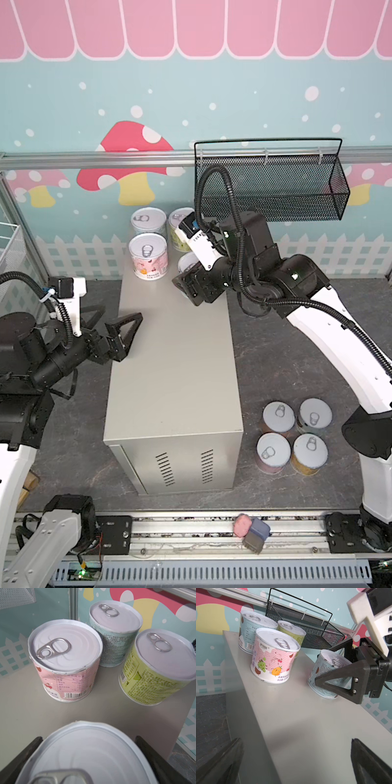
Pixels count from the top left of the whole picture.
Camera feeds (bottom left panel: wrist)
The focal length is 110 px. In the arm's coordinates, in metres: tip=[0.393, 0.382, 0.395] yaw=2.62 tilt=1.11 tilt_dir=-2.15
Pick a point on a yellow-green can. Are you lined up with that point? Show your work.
Yellow-green can: pixel (160, 669)
Going straight down, the gripper lands at: (84, 749)
Gap right in the image ≈ 0.067 m
Gap up in the image ≈ 0.057 m
Image right, in the arm's axes = (cos(yaw), sin(yaw)) = (cos(2.62), sin(2.62)) = (-0.867, 0.498)
Image up, in the arm's axes = (-sin(yaw), cos(yaw)) = (-0.498, -0.867)
Move = gap right · image right + gap up · image up = 0.067 · (-0.867, 0.498) + 0.057 · (-0.498, -0.867) = (-0.086, -0.016) m
Target = tip + move = (0.393, 0.382) + (-0.086, -0.016) = (0.307, 0.366) m
Distance to move = √((-0.086)² + (-0.016)²) = 0.087 m
Lined up (within 0.02 m)? 0.087 ≥ 0.02, so no
